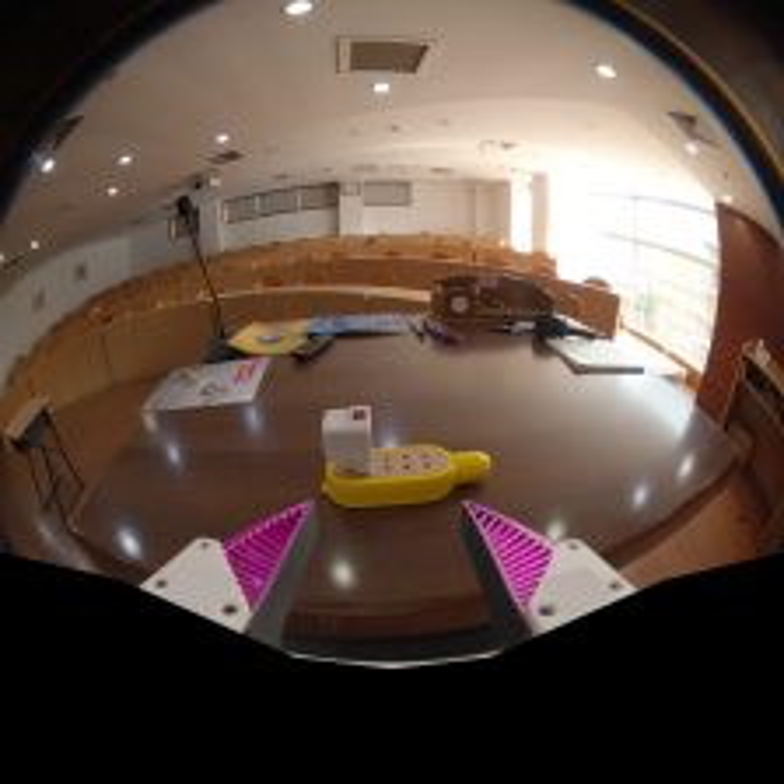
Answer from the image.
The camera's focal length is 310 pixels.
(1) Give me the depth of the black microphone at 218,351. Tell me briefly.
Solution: About 684 millimetres from the camera.
